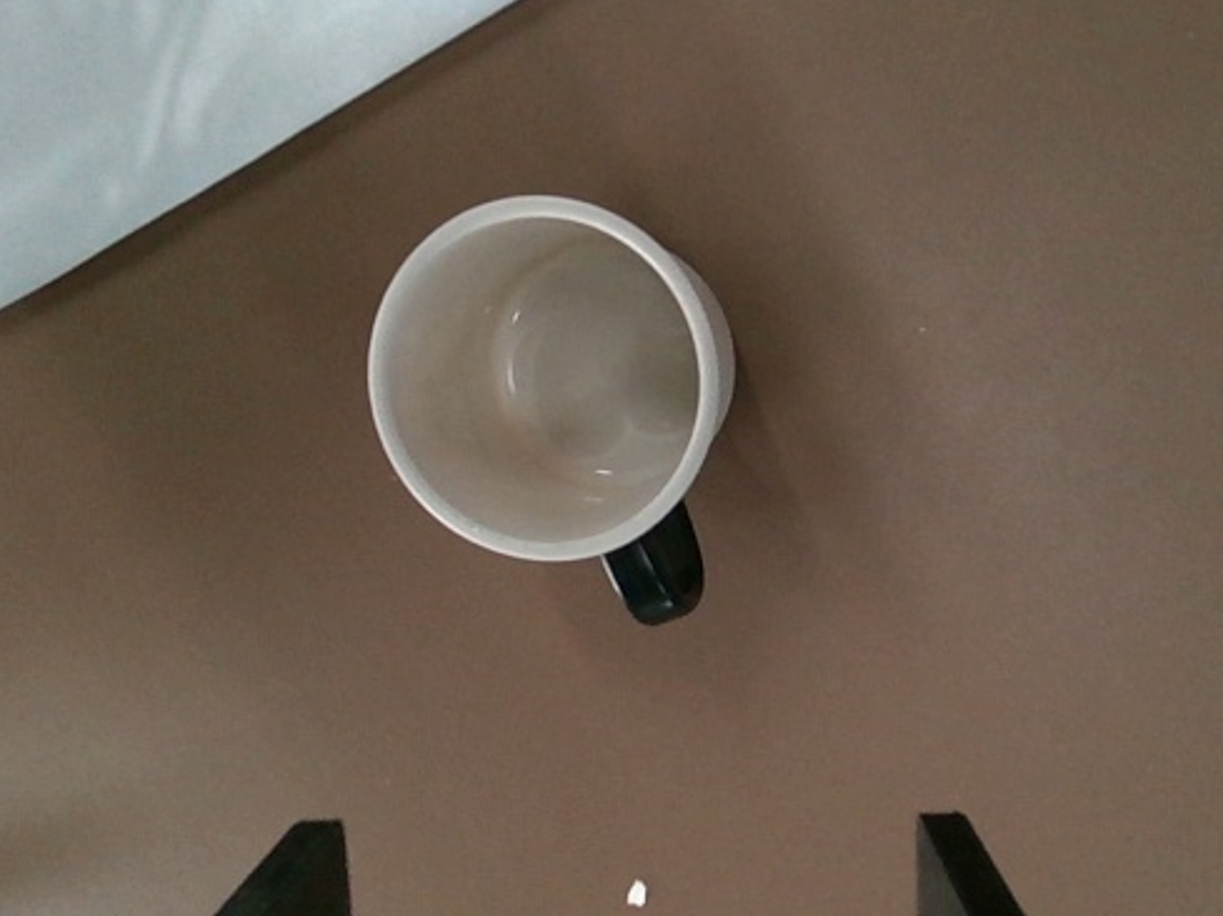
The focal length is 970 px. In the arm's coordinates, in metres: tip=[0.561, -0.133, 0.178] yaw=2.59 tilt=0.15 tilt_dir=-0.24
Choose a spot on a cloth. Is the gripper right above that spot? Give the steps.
Cloth: pixel (141, 46)
Spot straight below the gripper: (738, 562)
Offset right in the image ~ -0.210 m
Offset up in the image ~ 0.183 m
Image right, in the arm's axes = (cos(yaw), sin(yaw)) = (cos(2.59), sin(2.59)) = (-0.852, 0.524)
Image up, in the arm's axes = (-sin(yaw), cos(yaw)) = (-0.524, -0.852)
Move = offset right * image right + offset up * image up = -0.210 * (-0.852, 0.524) + 0.183 * (-0.524, -0.852) = (0.083, -0.266) m
Target = tip + move = (0.561, -0.133) + (0.083, -0.266) = (0.644, -0.399) m
Length of the move = sqrt(0.083**2 + (-0.266)**2) = 0.279 m
Lined up (within 0.02 m)? 0.279 >= 0.02, so no
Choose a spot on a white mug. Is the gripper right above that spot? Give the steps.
White mug: pixel (551, 379)
Spot straight below the gripper: (738, 562)
Offset right in the image ~ -0.066 m
Offset up in the image ~ 0.065 m
Image right, in the arm's axes = (cos(yaw), sin(yaw)) = (cos(2.59), sin(2.59)) = (-0.852, 0.524)
Image up, in the arm's axes = (-sin(yaw), cos(yaw)) = (-0.524, -0.852)
Move = offset right * image right + offset up * image up = -0.066 * (-0.852, 0.524) + 0.065 * (-0.524, -0.852) = (0.022, -0.090) m
Target = tip + move = (0.561, -0.133) + (0.022, -0.090) = (0.583, -0.223) m
Length of the move = sqrt(0.022**2 + (-0.090)**2) = 0.093 m
Lined up (within 0.02 m)? 0.093 >= 0.02, so no
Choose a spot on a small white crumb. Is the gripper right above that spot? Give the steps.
Small white crumb: pixel (636, 894)
Spot straight below the gripper: (738, 562)
Offset right in the image ~ -0.040 m
Offset up in the image ~ -0.130 m
Image right, in the arm's axes = (cos(yaw), sin(yaw)) = (cos(2.59), sin(2.59)) = (-0.852, 0.524)
Image up, in the arm's axes = (-sin(yaw), cos(yaw)) = (-0.524, -0.852)
Move = offset right * image right + offset up * image up = -0.040 * (-0.852, 0.524) + (-0.130) * (-0.524, -0.852) = (0.102, 0.090) m
Target = tip + move = (0.561, -0.133) + (0.102, 0.090) = (0.663, -0.043) m
Length of the move = sqrt(0.102**2 + 0.090**2) = 0.136 m
Lined up (within 0.02 m)? 0.136 >= 0.02, so no
